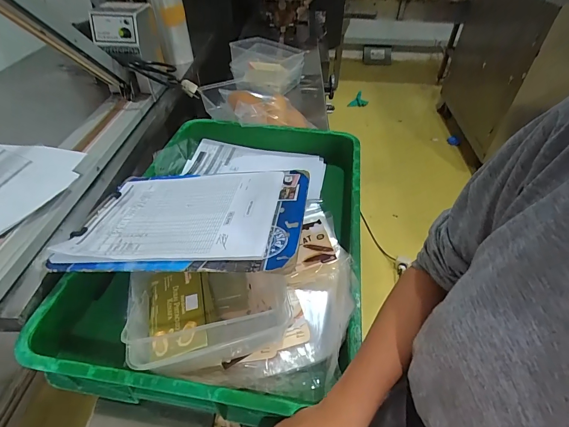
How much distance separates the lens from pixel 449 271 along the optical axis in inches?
13.51

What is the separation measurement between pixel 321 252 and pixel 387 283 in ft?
4.050

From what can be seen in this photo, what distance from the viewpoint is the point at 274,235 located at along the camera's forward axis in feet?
1.437

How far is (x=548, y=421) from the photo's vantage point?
0.619 ft

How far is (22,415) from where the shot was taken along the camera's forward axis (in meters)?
1.029

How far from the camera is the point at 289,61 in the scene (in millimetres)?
1023

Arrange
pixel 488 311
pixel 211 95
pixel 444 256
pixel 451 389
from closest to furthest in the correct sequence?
pixel 488 311 < pixel 451 389 < pixel 444 256 < pixel 211 95

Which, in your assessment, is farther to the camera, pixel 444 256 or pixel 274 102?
pixel 274 102

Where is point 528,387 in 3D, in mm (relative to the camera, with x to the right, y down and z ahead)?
(149, 106, 202)

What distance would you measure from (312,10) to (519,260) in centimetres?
193.8

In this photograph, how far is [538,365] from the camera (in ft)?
0.651

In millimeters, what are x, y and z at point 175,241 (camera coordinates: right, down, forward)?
(-146, 38, 446)

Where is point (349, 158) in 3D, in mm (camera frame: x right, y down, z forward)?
(156, -131, 798)

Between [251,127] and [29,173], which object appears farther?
[251,127]

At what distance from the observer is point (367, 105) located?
2.747m

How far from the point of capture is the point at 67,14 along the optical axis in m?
0.786

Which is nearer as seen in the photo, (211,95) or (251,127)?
(251,127)

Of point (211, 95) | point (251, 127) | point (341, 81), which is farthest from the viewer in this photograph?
point (341, 81)

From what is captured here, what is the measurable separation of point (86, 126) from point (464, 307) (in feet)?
2.524

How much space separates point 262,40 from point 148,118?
0.574 m

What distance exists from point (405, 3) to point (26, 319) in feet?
8.587

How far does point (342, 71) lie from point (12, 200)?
2619 millimetres

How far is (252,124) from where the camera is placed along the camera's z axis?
80.6 cm
